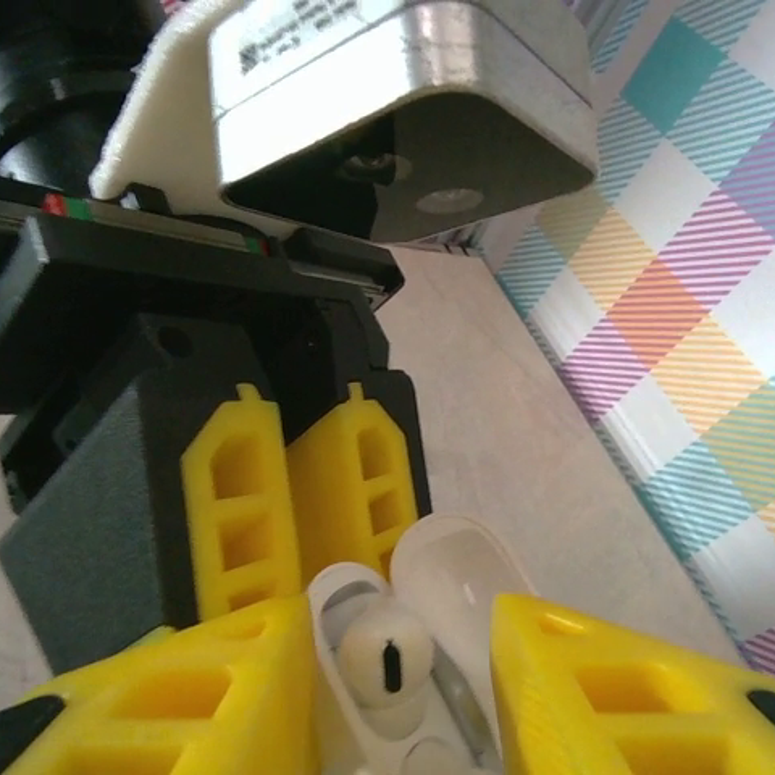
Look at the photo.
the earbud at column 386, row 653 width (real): 17mm
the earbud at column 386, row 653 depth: 96mm
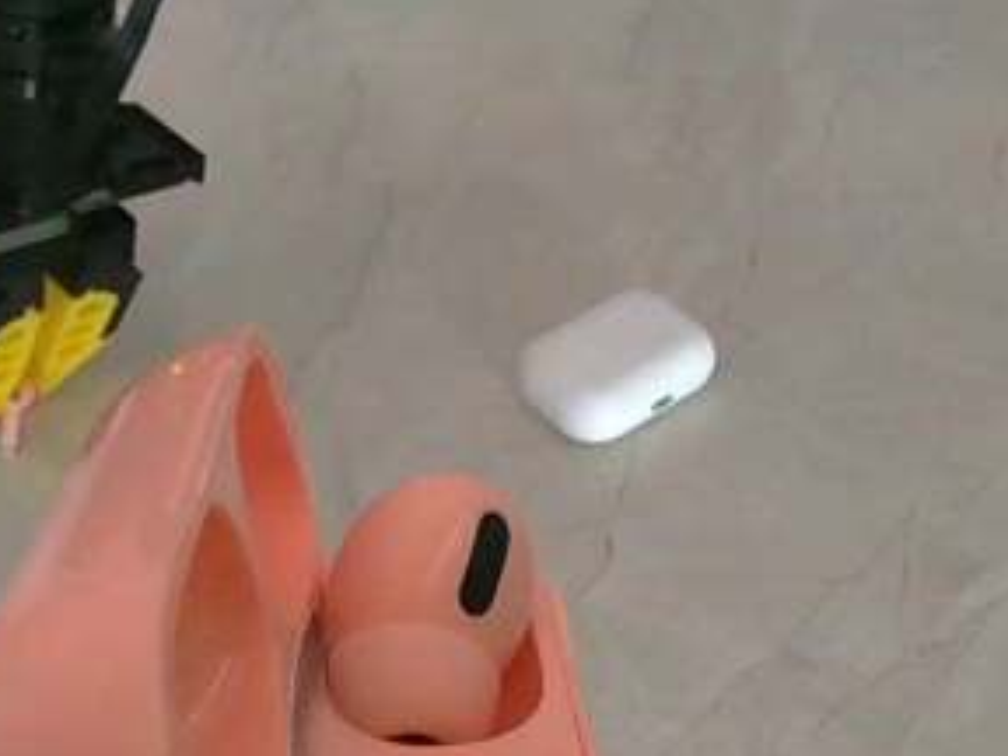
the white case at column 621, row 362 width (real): 58mm
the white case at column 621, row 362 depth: 431mm
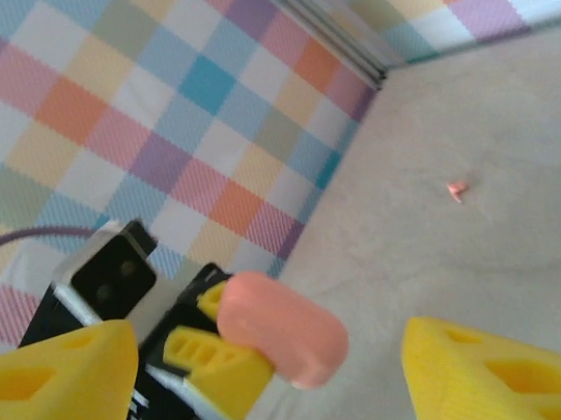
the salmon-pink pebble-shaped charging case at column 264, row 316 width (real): 31mm
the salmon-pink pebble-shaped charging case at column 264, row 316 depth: 167mm
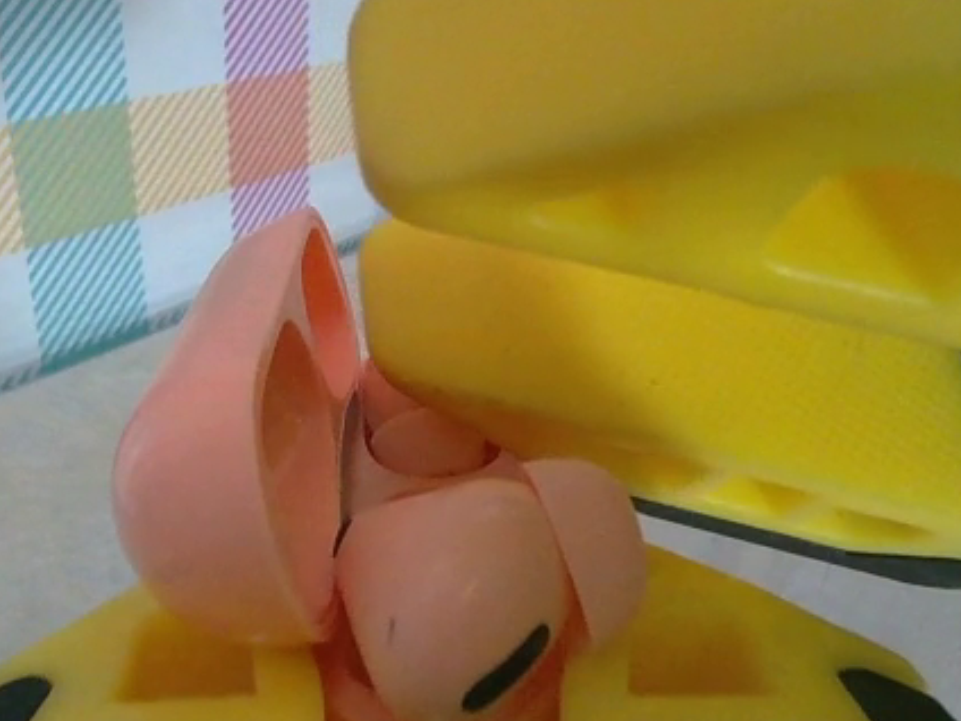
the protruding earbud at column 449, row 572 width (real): 15mm
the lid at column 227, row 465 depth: 56mm
